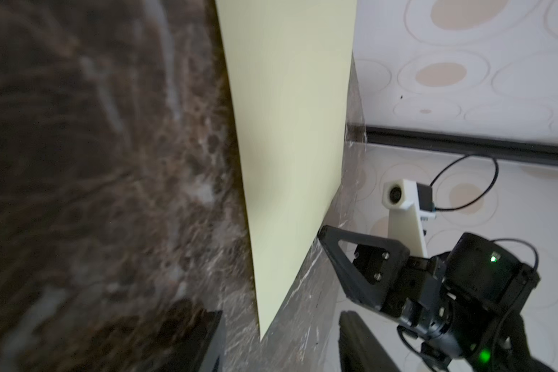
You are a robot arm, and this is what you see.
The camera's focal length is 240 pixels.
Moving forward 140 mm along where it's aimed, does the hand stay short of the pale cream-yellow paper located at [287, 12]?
no
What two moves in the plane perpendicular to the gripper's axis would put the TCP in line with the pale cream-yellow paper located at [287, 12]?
3 mm to the right, then 104 mm up
